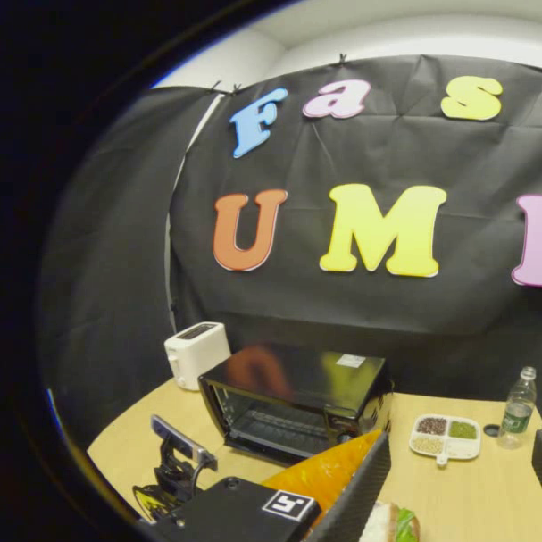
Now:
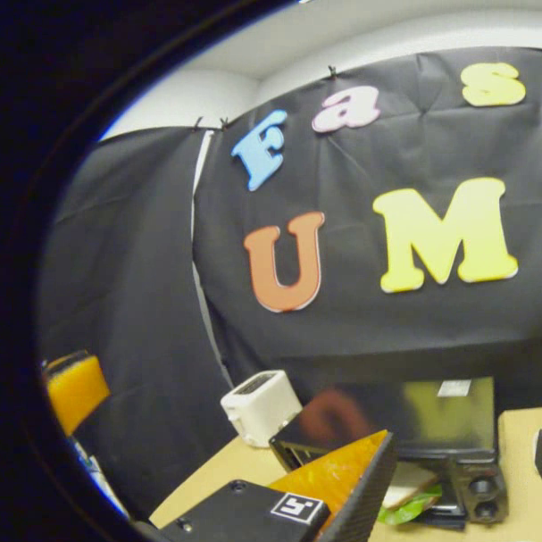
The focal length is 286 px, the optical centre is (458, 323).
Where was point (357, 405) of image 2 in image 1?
[279, 363]
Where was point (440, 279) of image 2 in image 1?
[370, 267]
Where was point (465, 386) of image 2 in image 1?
[360, 361]
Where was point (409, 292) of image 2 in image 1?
[341, 273]
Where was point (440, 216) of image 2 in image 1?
[383, 213]
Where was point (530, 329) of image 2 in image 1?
[435, 325]
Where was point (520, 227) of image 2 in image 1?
[449, 235]
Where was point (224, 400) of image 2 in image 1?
[167, 342]
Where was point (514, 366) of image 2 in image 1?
[422, 356]
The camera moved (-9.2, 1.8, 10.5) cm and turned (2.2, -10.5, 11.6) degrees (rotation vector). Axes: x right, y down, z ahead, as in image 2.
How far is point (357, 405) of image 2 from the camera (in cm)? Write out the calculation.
In image 1: (279, 363)
Lens distortion: too large to triangulate
Depth by eye ≈ 44.8 cm
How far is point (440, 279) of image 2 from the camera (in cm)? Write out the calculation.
In image 1: (370, 267)
Lens distortion: too large to triangulate
Depth by eye ≈ 68.6 cm
